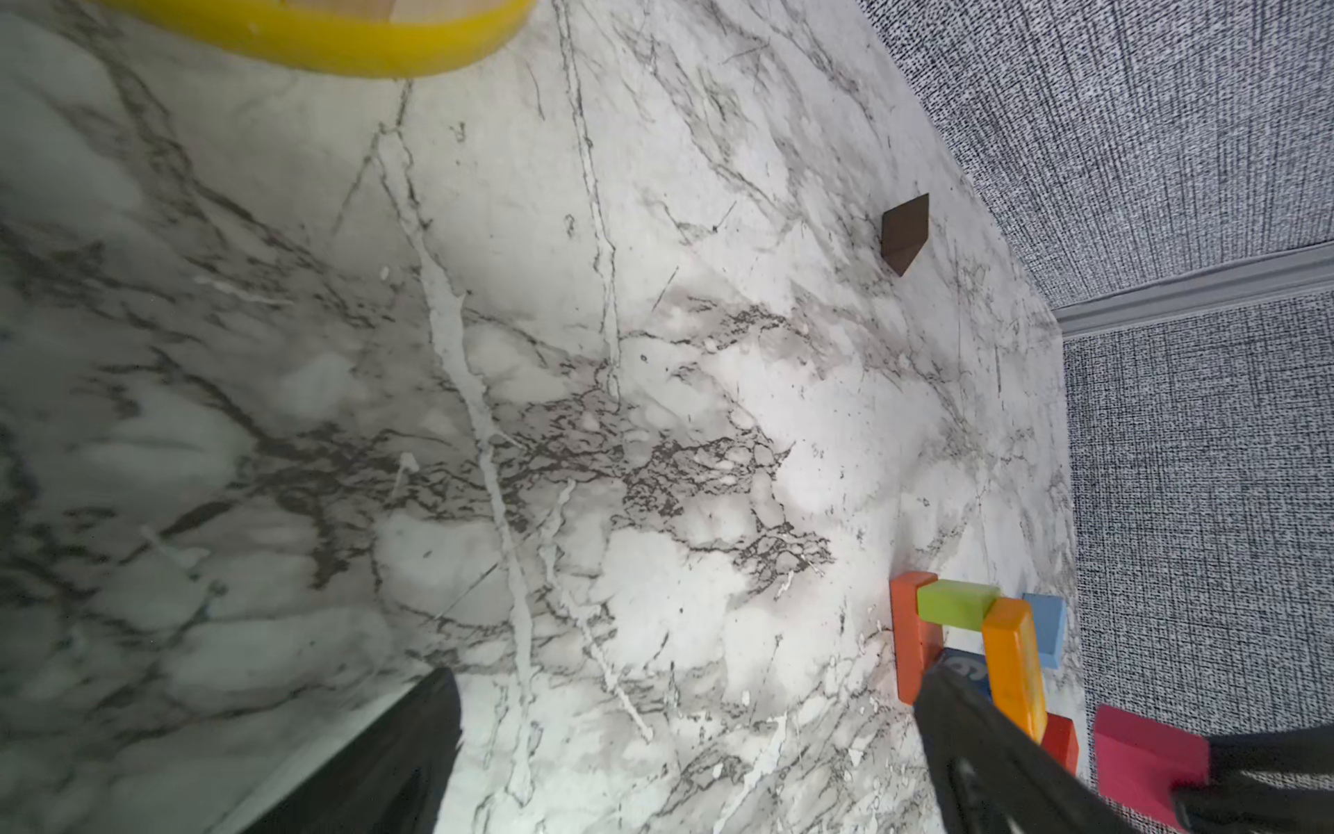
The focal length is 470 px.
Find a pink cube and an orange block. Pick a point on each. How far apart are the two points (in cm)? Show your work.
Pink cube: at (1150, 757), depth ≈ 16.6 cm
Orange block: at (1007, 627), depth ≈ 20.9 cm
Difference in the image plane ≈ 3.5 cm
Depth difference = 20.9 - 16.6 = 4.3 cm
Straight-line distance = sqrt(difference in the image plane^2 + depth difference^2) = sqrt(3.5^2 + 4.3^2) = 5.5 cm
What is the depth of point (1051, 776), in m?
0.07
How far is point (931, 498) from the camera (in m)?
0.30
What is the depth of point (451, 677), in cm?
9.0
